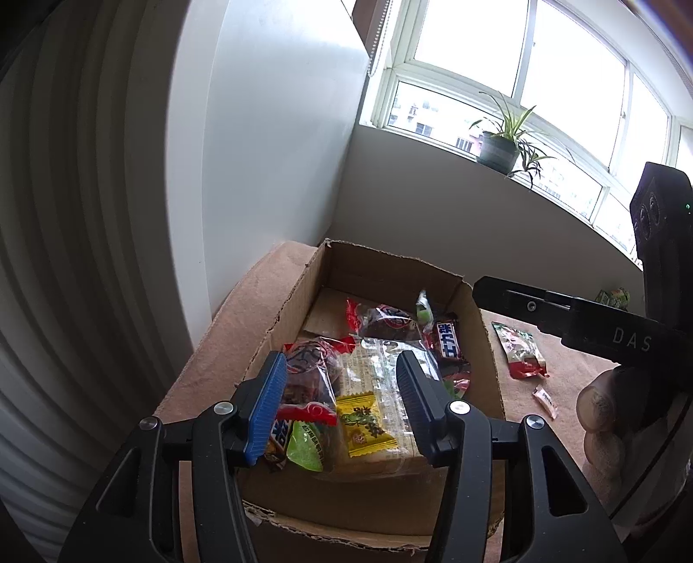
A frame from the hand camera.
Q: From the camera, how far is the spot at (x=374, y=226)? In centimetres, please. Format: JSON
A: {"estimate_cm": 79.1}
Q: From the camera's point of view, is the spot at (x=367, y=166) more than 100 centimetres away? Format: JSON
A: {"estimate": false}
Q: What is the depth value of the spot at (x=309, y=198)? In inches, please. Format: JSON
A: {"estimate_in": 18.6}
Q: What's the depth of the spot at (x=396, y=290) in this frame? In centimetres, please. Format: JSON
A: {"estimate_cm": 30.3}
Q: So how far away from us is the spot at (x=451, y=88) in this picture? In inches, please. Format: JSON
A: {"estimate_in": 40.9}
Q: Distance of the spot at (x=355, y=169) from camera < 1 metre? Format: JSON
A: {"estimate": true}
